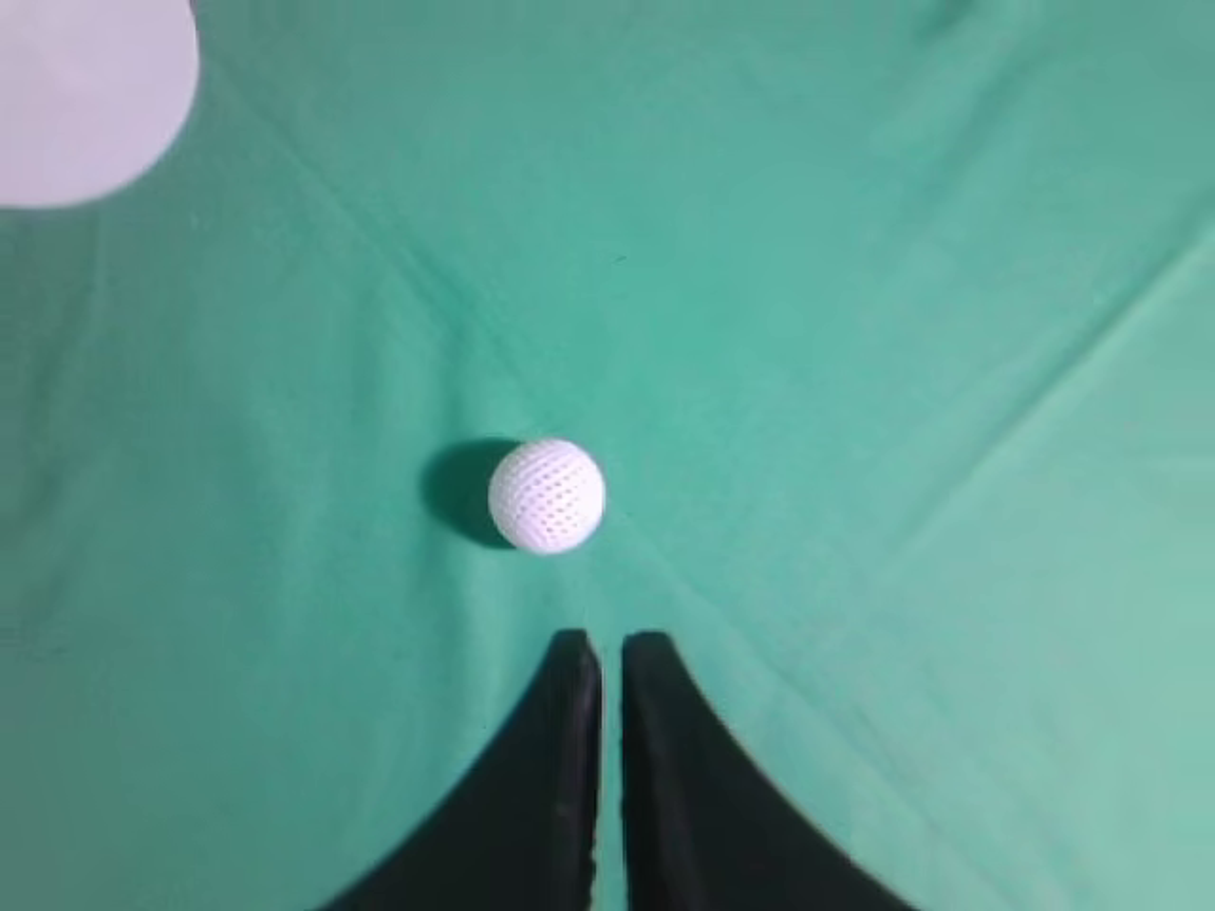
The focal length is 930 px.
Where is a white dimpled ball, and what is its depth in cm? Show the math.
Pixel: (545, 488)
Edges: (490, 496), (604, 496)
Apparent size = 604 - 490 = 114 px
Physical size ≈ 4.1 cm
Depth = focal length × physical size / apparent size = 930 × 4.1 / 114 = 33.4 cm
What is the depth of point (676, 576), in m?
0.360
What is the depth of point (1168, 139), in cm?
40.9
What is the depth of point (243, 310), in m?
0.369
